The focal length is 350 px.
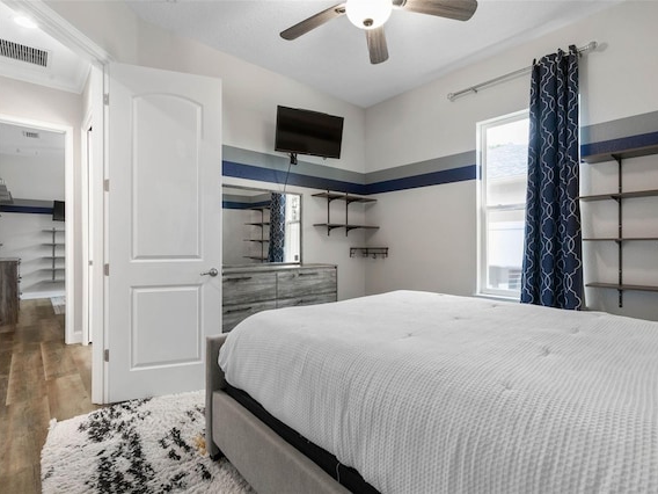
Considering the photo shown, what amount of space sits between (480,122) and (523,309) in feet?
7.63

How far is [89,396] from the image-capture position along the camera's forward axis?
8.69ft

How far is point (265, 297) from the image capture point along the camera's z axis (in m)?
3.34

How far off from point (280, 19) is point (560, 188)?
106 inches

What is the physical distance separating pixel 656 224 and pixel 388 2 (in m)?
2.44

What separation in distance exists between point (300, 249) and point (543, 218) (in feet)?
7.96

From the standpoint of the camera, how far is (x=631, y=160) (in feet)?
8.75

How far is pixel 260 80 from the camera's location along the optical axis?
3.80 m

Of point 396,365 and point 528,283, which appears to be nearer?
point 396,365

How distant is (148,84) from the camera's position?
2.66 meters

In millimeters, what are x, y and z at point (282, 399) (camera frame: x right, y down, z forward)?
(-173, 561, 1301)

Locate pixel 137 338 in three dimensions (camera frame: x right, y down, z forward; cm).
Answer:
(-142, 67, 261)

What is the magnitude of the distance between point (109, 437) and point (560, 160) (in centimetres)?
377

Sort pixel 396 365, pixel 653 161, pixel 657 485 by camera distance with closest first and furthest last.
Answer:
pixel 657 485 → pixel 396 365 → pixel 653 161

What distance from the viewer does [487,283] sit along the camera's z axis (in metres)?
3.60

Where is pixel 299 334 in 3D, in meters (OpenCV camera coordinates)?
(-0.12, 0.35, 1.41)

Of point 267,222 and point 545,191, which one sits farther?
point 267,222

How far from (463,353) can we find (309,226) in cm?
320

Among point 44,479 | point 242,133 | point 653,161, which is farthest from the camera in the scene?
point 242,133

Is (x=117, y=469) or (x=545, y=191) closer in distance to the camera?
(x=117, y=469)

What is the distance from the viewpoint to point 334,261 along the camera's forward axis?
4.45m

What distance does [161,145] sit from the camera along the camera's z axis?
2.70 meters

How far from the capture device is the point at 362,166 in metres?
4.80
